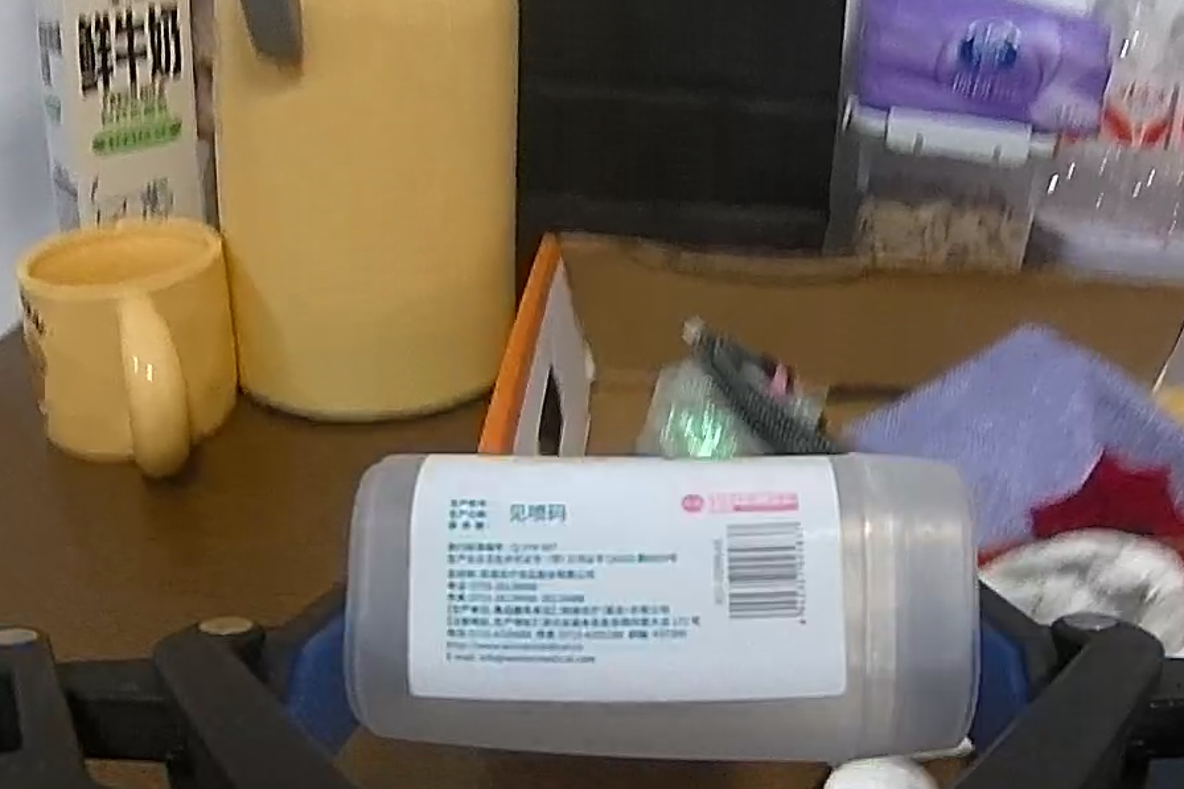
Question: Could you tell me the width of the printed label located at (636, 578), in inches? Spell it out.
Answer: One inch.

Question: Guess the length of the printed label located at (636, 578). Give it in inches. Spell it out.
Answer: Two inches.

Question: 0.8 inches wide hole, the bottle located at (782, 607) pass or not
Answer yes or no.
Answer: No.

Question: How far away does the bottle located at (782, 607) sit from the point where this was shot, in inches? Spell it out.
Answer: Four inches.

